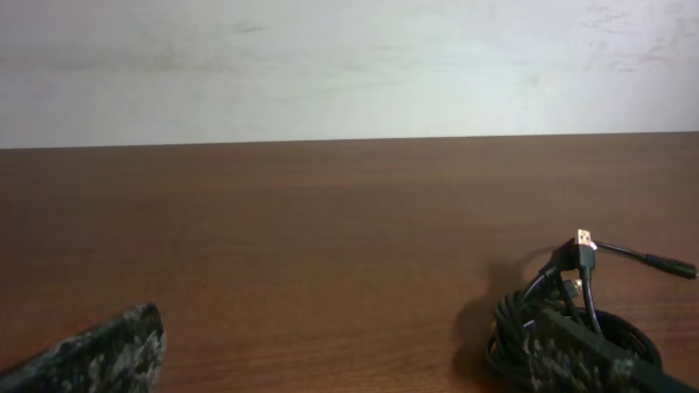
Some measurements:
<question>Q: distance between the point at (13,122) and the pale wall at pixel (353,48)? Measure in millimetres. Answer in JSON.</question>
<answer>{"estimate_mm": 510}</answer>
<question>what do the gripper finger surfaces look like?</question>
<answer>They're dark with mottled, pale speckles and scuffs.</answer>
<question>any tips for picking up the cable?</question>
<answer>Grab the coiled bundle rather than a loose connector end, so it doesn't unravel or strain the plug.</answer>
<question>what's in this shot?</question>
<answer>A coiled black cable with a USB plug sits at the right of a brown wooden table, with a pale wall behind and the gripper's two fingers at the bottom edge.</answer>
